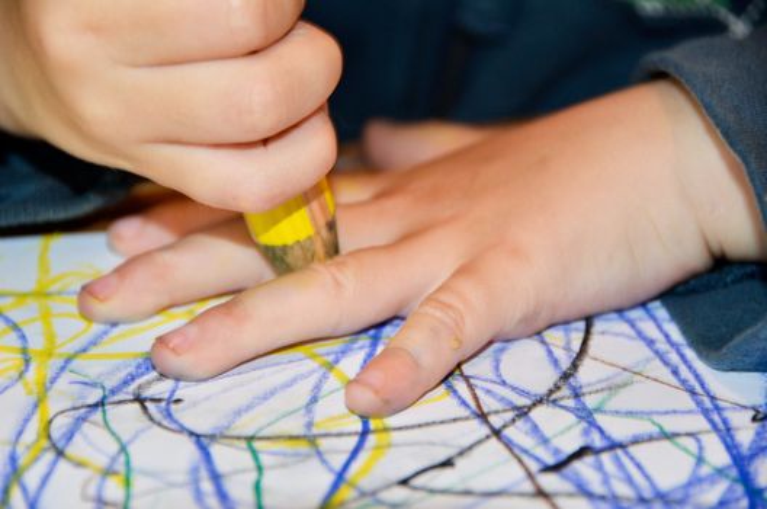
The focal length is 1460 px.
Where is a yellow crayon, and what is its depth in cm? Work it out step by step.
Location: (298, 230)
Edges: (262, 250), (334, 208)
Span in pixels = sqrt((334 - 262)^2 + (250 - 208)^2) = 83 px
Actual span: about 1.2 cm
Distance = focal length * actual span / span in pixels = 1460 * 1.2 / 83 = 21.1 cm
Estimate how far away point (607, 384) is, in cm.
19.7
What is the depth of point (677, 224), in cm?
22.2
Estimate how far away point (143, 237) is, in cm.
23.3
